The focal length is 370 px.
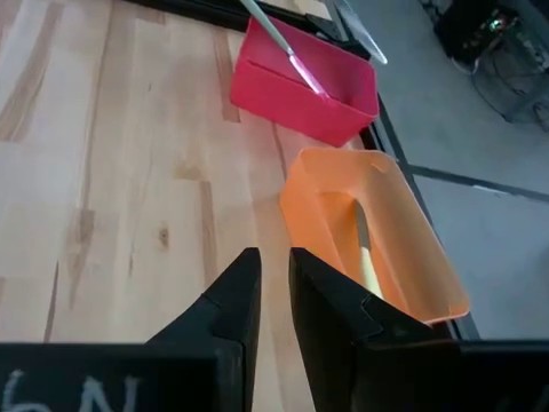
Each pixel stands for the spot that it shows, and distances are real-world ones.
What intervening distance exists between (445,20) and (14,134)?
3.770 meters

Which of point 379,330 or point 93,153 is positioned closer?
point 379,330

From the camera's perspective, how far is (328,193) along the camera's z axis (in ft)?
1.475

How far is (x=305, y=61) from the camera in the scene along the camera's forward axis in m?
0.533

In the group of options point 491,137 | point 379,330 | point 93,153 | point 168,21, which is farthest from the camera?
point 491,137

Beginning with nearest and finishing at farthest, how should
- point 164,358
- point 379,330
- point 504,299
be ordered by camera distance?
1. point 164,358
2. point 379,330
3. point 504,299

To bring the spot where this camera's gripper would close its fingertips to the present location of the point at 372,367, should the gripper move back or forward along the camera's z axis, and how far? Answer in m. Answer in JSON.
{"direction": "back", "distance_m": 0.050}

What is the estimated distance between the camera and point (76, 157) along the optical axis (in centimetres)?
33.9

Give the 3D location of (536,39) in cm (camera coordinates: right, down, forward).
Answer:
(193.9, -123.3, 289.8)

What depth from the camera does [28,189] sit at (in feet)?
0.993

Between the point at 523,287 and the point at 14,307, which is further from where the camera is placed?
the point at 523,287

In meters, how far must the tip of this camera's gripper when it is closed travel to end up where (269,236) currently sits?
0.272

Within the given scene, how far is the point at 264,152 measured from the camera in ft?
1.462

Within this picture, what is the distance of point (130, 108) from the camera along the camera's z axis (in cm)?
40.0

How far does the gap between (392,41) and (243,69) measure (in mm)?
2902

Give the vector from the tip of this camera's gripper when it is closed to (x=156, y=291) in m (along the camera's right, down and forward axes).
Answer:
(-0.100, 0.052, 0.193)

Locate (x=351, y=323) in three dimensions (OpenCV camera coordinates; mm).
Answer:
(14, 21, 67)

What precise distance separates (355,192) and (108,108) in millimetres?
297

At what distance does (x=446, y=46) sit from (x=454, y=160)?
149.5cm

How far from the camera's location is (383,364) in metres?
0.056

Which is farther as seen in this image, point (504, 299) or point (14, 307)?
point (504, 299)

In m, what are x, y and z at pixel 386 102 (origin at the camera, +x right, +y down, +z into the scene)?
(0.687, -0.642, 2.372)

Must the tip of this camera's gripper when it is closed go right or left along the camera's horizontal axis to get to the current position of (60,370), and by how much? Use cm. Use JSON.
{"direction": "left", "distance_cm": 2.2}

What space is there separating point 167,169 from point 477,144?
262.0 centimetres

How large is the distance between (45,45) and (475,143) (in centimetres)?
265.6

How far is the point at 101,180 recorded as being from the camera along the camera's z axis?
13.26 inches

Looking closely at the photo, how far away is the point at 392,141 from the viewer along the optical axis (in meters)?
2.160
